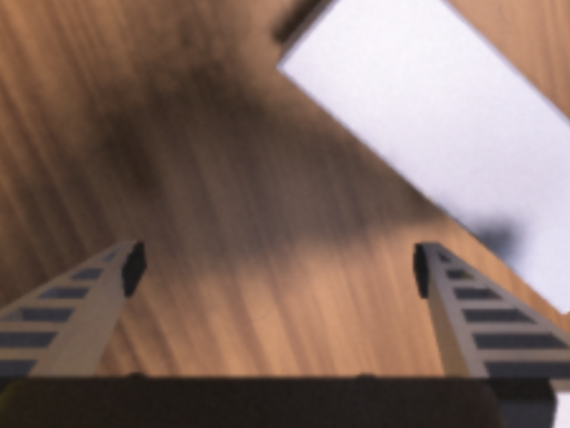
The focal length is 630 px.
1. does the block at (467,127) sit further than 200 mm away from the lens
no
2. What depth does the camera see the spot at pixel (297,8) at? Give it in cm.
Its depth is about 15.0 cm.
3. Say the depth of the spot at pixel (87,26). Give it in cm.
Depth: 15.5 cm.
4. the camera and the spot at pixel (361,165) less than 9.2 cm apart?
no
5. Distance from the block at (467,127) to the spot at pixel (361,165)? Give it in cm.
3.9 cm
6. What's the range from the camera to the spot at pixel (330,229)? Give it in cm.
It's roughly 17.5 cm from the lens.
